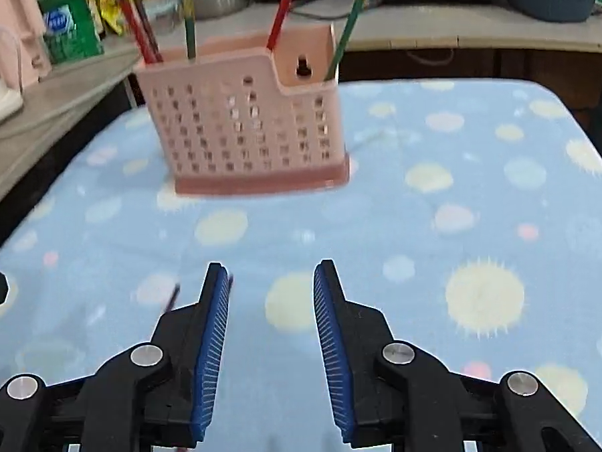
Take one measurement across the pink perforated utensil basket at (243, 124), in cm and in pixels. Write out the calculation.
Physical size ≈ 15.7 cm
Edges: (233, 37), (251, 193)
Size in pixels = √((251 - 233)² + (193 - 37)²) = 157 px
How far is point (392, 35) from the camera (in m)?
0.653
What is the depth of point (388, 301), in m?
0.282
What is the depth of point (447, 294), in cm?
27.3
